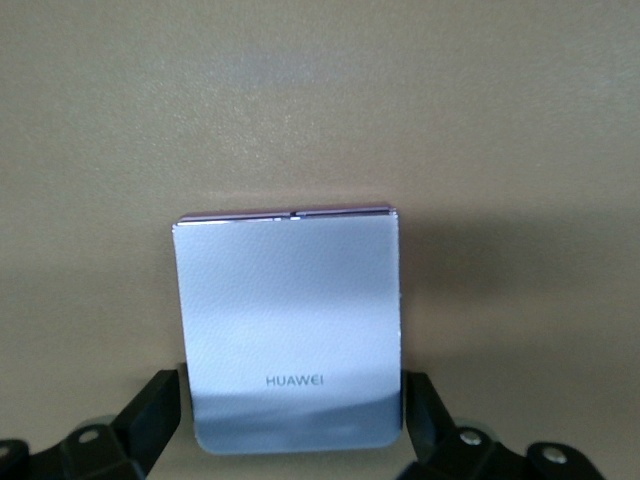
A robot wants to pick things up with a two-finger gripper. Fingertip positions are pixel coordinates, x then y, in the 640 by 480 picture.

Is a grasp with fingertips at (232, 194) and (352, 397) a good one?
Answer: No

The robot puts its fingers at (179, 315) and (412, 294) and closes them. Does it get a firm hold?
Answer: Yes

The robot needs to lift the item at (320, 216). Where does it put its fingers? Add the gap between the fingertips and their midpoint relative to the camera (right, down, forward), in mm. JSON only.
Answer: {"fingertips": [[178, 328], [418, 318]], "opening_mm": 90, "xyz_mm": [-10, 31, 144]}

